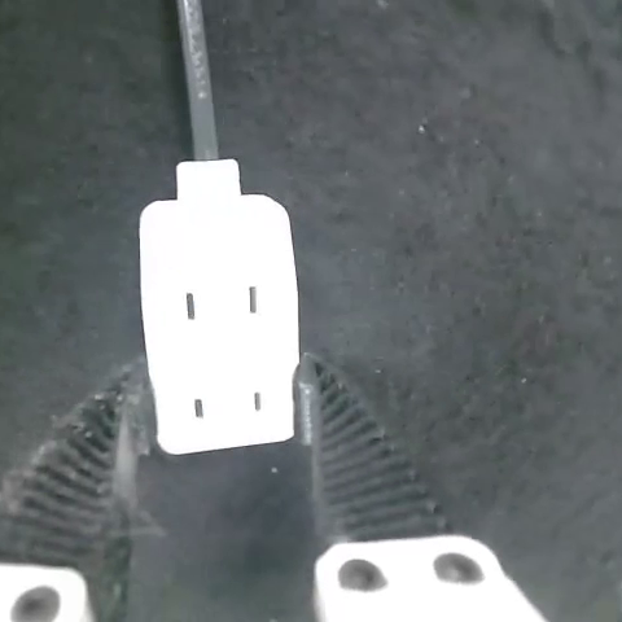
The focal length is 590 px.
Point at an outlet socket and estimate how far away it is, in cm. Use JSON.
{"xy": [215, 292], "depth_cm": 11.8}
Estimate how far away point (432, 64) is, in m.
0.124
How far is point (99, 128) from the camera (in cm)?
11.7
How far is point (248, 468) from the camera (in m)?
0.138
